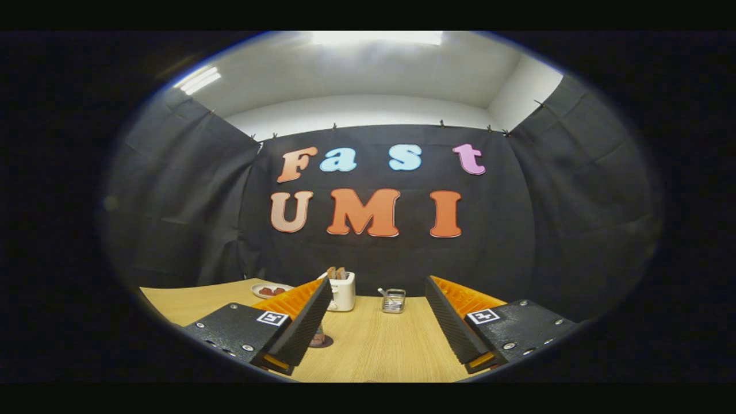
The estimated distance from the dark round coaster at (328, 342) to the point at (482, 148) is 137.0 centimeters.
The estimated distance from the point at (363, 176) to the point at (271, 117) is 162.6 centimeters.
The estimated distance from the point at (223, 198) to the point at (434, 119) is 193.1 centimeters.
